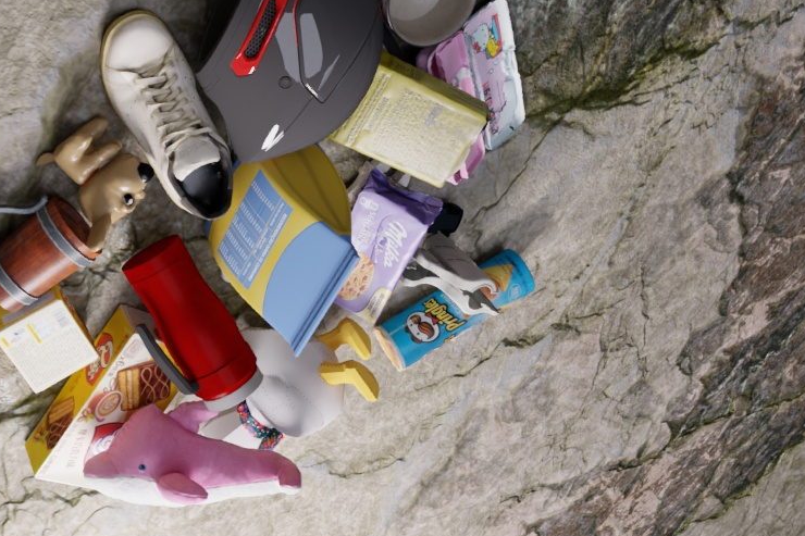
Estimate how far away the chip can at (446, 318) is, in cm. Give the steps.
Opposite edges: (385, 350), (527, 266)
True size across the view ≈ 23.3 cm
Size in pixels = √((527 - 385)² + (350 - 266)²) = 165 px
Focal length ≈ 1000 px
Depth = focal length × true size / size in pixels = 1000 × 23.3 / 165 = 141.2 cm
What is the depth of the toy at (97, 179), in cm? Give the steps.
Opposite edges: (39, 155), (104, 245)
True size across the view ≈ 11.6 cm
Size in pixels = √((104 - 39)² + (245 - 155)²) = 111 px
Depth = focal length × true size / size in pixels = 1000 × 11.6 / 111 = 104.5 cm
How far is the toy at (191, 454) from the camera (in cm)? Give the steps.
Opposite edges: (85, 477), (287, 458)
True size across the view ≈ 24.5 cm
Size in pixels = √((287 - 85)² + (477 - 458)²) = 203 px
Depth = focal length × true size / size in pixels = 1000 × 24.5 / 203 = 120.7 cm
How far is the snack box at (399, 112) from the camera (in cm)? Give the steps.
Opposite edges: (362, 99), (468, 152)
True size across the view ≈ 13.5 cm
Size in pixels = √((468 - 362)² + (152 - 99)²) = 119 px
Depth = focal length × true size / size in pixels = 1000 × 13.5 / 119 = 113.4 cm
